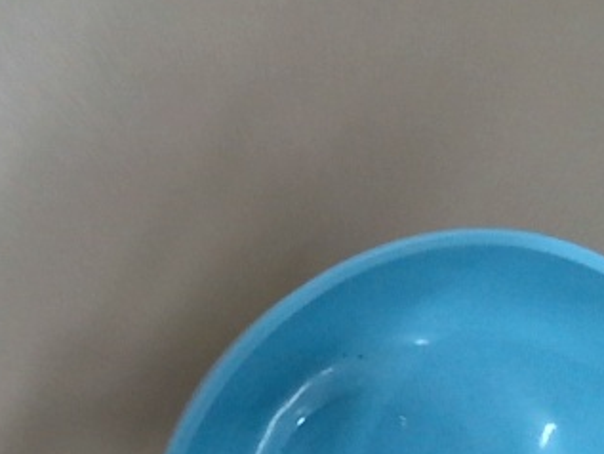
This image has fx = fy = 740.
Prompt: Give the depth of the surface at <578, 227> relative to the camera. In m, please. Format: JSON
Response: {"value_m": 0.242}

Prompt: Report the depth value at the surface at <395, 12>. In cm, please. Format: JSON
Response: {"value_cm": 21.8}

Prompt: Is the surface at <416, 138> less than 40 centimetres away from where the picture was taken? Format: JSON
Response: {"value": true}

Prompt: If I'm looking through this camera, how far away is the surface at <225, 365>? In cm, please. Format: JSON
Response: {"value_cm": 14.6}

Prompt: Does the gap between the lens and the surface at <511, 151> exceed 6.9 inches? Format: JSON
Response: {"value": true}

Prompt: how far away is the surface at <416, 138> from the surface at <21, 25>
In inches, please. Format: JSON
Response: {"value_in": 4.5}

